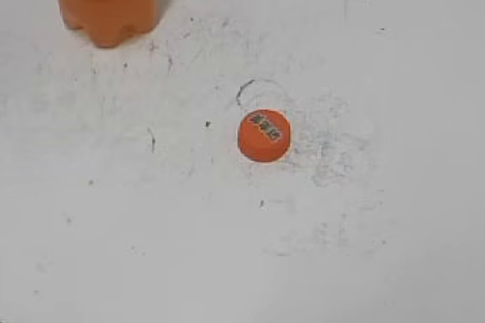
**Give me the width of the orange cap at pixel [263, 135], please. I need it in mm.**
Close to 29 mm.

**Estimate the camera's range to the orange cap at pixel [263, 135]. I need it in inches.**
I'd estimate 15.3 in.

